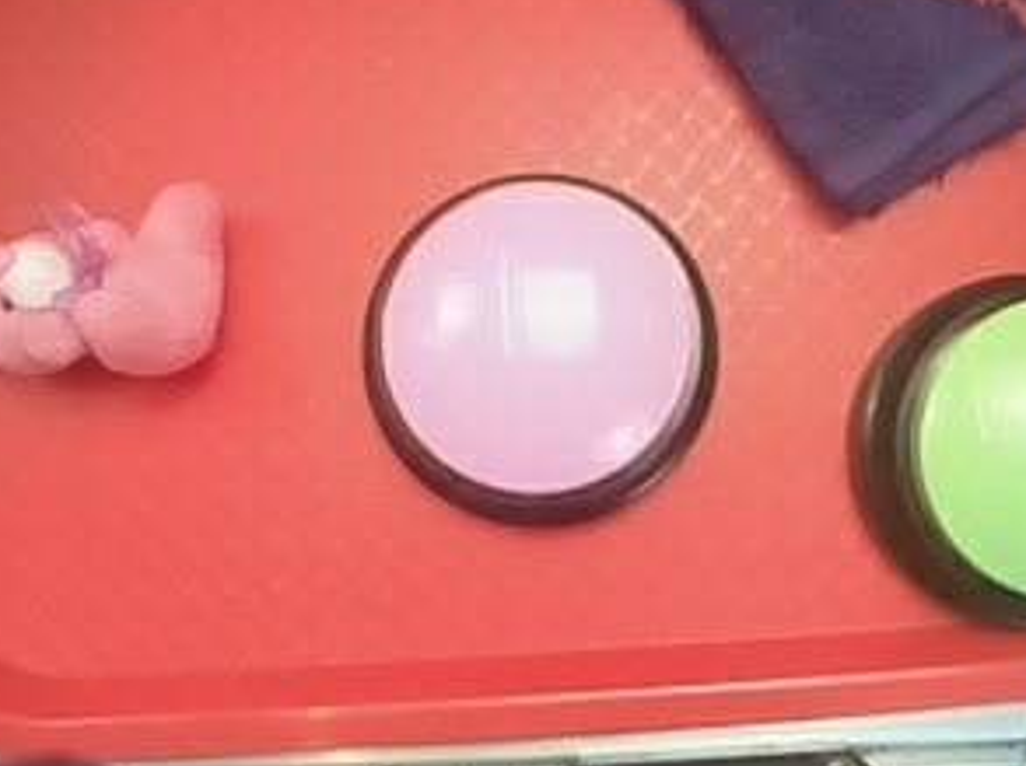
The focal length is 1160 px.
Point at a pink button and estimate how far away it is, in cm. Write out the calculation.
Position in the image: (541, 341)
Opposite edges: (537, 180), (537, 519)
Span in the image = 519 - 180 = 339 px
Real span ≈ 7.8 cm
Distance from the camera = focal length * real span / span in the image = 1160 * 7.8 / 339 = 26.7 cm
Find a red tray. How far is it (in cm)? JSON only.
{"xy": [607, 613], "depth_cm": 28.3}
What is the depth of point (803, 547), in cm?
28.3
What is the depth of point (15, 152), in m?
0.29
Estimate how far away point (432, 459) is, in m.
0.26
